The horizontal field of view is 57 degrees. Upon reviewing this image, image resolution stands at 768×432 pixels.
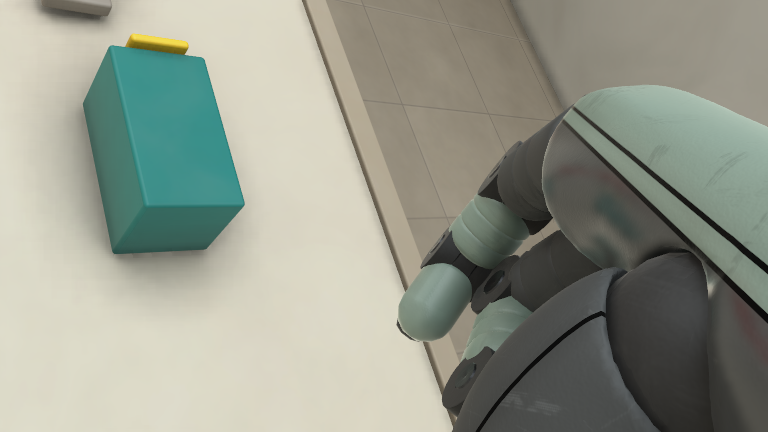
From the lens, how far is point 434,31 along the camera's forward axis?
2.038 metres

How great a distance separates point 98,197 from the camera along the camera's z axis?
0.356 meters

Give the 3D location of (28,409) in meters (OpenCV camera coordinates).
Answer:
(-0.146, 0.080, 0.292)

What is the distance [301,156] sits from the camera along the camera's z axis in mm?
450

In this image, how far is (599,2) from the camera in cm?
214.3

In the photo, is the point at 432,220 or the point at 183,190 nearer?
the point at 183,190

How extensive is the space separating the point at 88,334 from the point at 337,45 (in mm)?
284

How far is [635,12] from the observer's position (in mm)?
2053

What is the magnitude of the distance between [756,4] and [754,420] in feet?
6.645

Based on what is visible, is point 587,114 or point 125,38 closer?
point 587,114

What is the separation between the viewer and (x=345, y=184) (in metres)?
0.460

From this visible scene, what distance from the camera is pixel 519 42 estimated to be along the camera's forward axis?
230.1 centimetres

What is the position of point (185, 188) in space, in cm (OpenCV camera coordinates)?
(-9.1, -1.3, 32.7)

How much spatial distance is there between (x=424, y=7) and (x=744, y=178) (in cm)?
207.0

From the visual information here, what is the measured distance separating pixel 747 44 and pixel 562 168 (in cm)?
195.4

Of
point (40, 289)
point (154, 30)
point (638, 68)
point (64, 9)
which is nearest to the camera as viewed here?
point (40, 289)

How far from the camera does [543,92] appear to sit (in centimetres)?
223.1

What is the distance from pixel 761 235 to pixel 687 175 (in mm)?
19

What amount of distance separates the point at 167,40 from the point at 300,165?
4.68 inches

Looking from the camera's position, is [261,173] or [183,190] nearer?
[183,190]

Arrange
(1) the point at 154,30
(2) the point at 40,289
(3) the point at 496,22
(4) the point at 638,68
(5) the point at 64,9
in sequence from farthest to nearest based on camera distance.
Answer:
(3) the point at 496,22
(4) the point at 638,68
(1) the point at 154,30
(5) the point at 64,9
(2) the point at 40,289

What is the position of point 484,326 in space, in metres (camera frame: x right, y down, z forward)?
(0.026, 0.029, 0.187)

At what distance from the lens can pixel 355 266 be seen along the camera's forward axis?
431 millimetres
